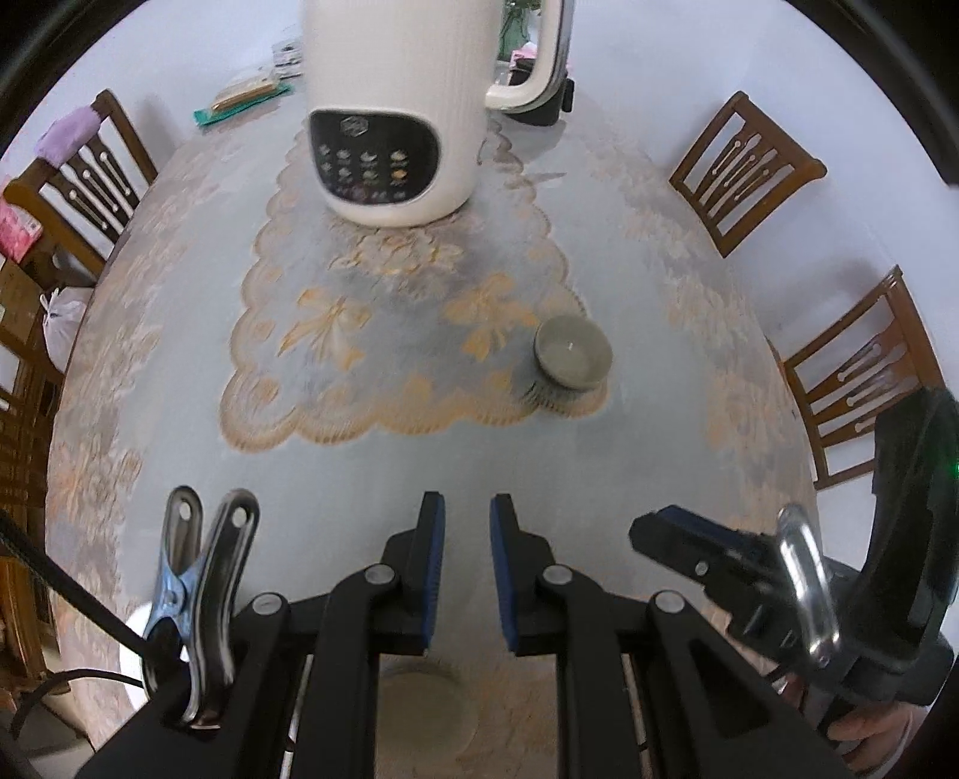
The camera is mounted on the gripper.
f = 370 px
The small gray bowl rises 3 centimetres from the work surface.
